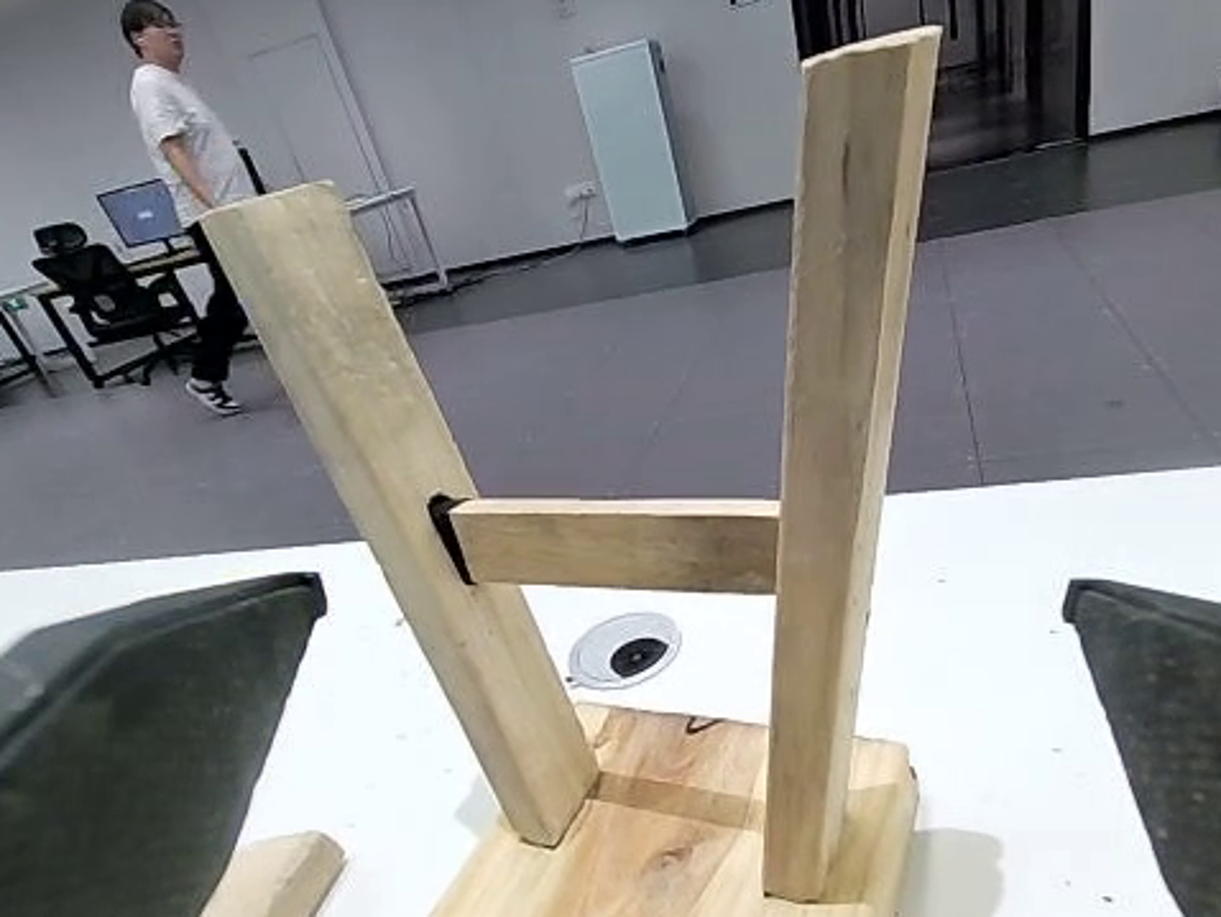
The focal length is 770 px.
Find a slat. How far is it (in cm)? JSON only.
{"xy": [869, 93], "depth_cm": 13.5}
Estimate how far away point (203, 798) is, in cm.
8.0
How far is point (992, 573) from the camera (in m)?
0.38
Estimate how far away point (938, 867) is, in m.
0.25
